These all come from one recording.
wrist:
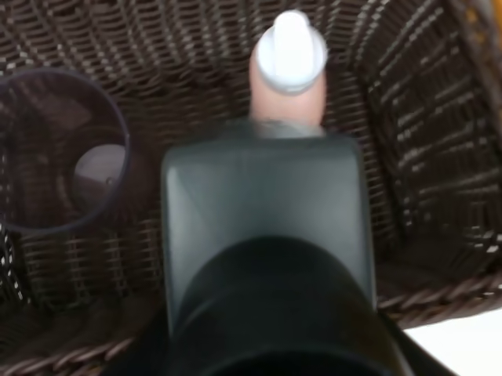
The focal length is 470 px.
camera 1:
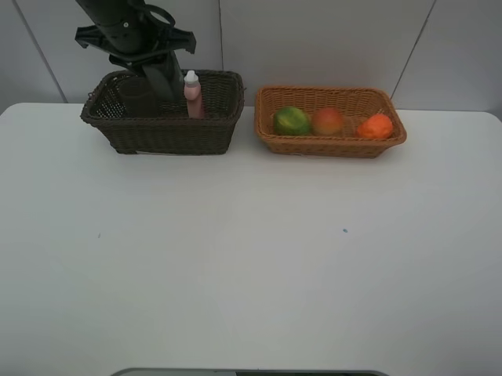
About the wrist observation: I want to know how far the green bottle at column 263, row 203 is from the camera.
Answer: 9.0 centimetres.
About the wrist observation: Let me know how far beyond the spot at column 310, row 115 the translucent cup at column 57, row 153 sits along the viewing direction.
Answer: 8.6 centimetres.
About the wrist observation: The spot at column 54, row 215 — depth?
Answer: 28.9 centimetres.
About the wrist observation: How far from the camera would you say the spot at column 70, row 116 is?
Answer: 26.0 centimetres.
